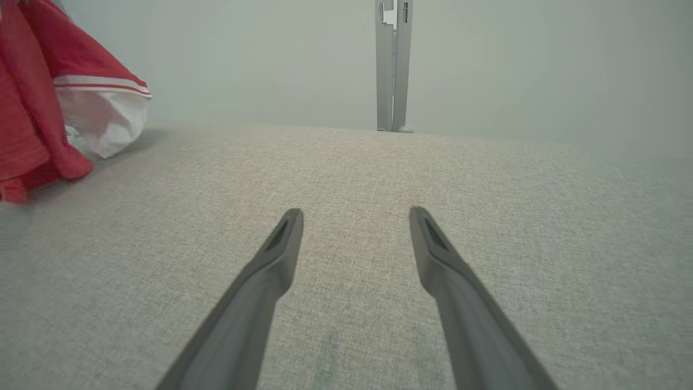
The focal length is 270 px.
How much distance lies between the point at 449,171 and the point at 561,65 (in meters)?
0.291

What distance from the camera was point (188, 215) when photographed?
245mm

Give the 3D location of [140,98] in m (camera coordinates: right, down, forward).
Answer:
(-0.268, -0.125, 0.342)

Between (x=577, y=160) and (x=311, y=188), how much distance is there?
277mm

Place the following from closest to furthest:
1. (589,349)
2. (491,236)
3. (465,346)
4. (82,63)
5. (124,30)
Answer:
1. (465,346)
2. (589,349)
3. (491,236)
4. (82,63)
5. (124,30)

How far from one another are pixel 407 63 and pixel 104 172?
0.474m

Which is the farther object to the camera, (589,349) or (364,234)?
(364,234)

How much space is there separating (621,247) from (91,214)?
0.459m

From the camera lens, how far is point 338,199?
0.785 ft

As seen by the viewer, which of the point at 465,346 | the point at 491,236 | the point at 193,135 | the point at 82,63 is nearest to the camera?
the point at 465,346

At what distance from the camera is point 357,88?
0.509 meters

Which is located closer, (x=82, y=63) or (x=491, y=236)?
(x=491, y=236)

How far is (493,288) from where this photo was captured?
163 mm

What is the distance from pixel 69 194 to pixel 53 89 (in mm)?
117

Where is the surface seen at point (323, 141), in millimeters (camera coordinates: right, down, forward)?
(-28, -67, 346)

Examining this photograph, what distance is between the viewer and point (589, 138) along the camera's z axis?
41.6 cm

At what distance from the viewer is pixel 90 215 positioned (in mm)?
258

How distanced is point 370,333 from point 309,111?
50.4 cm

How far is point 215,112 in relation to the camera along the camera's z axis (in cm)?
68.0

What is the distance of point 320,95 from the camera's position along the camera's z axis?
1.790 feet

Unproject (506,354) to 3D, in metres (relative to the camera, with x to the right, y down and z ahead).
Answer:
(0.034, 0.034, 0.055)

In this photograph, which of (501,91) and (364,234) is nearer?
(364,234)

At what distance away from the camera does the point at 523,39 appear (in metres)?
0.379
